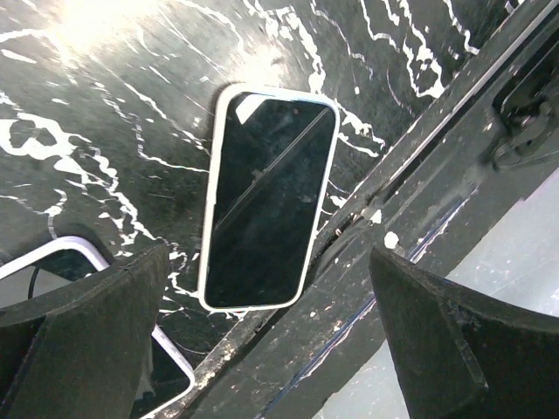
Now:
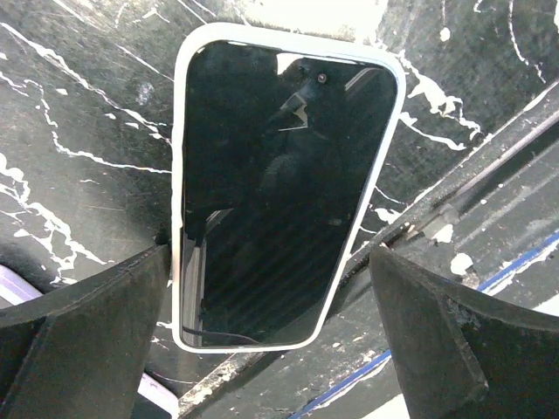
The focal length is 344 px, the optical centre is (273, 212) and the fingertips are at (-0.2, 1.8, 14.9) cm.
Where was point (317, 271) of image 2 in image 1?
[298, 239]
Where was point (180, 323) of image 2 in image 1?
[205, 286]
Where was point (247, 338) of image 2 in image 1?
[251, 298]
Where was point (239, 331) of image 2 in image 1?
[246, 292]
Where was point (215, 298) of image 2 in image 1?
[231, 263]
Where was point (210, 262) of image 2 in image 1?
[228, 233]
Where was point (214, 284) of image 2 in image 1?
[230, 250]
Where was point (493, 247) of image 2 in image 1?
[409, 227]
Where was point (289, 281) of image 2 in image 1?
[278, 250]
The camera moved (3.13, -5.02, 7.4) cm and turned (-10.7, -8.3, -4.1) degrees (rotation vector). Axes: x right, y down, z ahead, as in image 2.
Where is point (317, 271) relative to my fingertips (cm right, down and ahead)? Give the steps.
Match in image 1: (298, 239)
Lens distortion: small
With the camera's turn undone = (298, 239) rotated by (10.7, 8.3, 4.1) degrees = (349, 178)
Disparity in y = 178 − 271 = -93 px
Pixels from centre = 178 − 212 = -34 px
Depth = (focal length × move down − pixels from centre × move ahead) / disparity = (344 × (-5.02) − (-34) × 7.4) / (-93) = (-1726.88 − (-251.6)) / (-93) = -1475.28 / (-93) = 15.9 cm
Right of the camera = (x − centre x) × depth / focal length = (317 − 273) × 15.9 / 344 = 2.0 cm
Down from the camera = (y − centre y) × depth / focal length = (271 − 212) × 15.9 / 344 = 2.7 cm
Offset = (right, down, depth) − fingertips = (2.0, 2.7, 15.9) − (-0.2, 1.8, 14.9) = (2.2, 0.9, 1.0) cm
If I closed now, would that point be between the fingertips? maybe
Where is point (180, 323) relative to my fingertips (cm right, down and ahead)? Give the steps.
Match in image 1: (205, 286)
Lens distortion: small
With the camera's turn undone = (205, 286) rotated by (10.7, 8.3, 4.1) degrees = (254, 217)
Disparity in y = 217 − 323 = -106 px
Pixels from centre = 217 − 212 = 5 px
Depth = (focal length × move down − pixels from centre × move ahead) / disparity = (344 × (-5.02) − 5 × 7.4) / (-106) = (-1726.88 − 37) / (-106) = -1763.88 / (-106) = 16.6 cm
Right of the camera = (x − centre x) × depth / focal length = (180 − 273) × 16.6 / 344 = -4.5 cm
Down from the camera = (y − centre y) × depth / focal length = (323 − 212) × 16.6 / 344 = 5.4 cm
Offset = (right, down, depth) − fingertips = (-4.5, 5.4, 16.6) − (-0.2, 1.8, 14.9) = (-4.3, 3.6, 1.7) cm
If I closed now, would that point be between the fingertips? no
